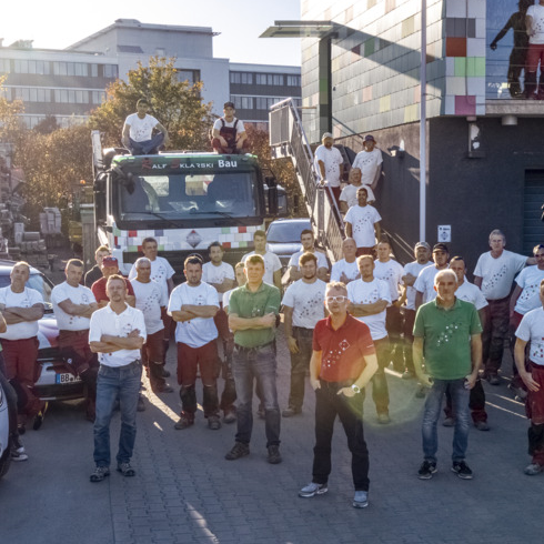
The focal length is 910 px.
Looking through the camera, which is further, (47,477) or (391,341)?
(391,341)

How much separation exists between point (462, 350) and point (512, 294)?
3.50 metres

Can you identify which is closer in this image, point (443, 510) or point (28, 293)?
point (443, 510)

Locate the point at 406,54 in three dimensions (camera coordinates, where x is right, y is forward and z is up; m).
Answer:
(2.62, 17.82, 4.20)

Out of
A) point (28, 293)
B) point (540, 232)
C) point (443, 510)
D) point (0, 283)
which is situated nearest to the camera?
point (443, 510)

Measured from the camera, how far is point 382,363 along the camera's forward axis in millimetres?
10069

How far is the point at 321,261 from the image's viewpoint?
1163cm

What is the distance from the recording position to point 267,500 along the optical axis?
763 centimetres

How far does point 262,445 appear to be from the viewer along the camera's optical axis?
30.7ft

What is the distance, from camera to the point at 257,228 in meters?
14.9

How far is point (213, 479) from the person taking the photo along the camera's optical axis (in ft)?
26.9

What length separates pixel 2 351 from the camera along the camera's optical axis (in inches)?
362

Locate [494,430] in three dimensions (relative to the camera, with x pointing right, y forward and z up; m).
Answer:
(2.43, 9.84, -1.73)

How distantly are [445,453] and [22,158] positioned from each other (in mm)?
47648

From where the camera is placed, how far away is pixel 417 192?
17.2 meters

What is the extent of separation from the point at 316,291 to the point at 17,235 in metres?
21.7

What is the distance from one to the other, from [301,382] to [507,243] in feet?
26.7

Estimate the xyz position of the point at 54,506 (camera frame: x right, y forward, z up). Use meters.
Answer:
(-1.81, 7.50, -1.96)

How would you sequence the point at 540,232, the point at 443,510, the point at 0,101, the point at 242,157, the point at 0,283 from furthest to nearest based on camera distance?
1. the point at 0,101
2. the point at 540,232
3. the point at 242,157
4. the point at 0,283
5. the point at 443,510

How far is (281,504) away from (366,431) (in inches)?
98.1

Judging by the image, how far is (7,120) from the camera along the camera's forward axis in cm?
5799

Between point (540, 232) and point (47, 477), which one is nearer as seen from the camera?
point (47, 477)

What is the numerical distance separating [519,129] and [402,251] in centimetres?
325
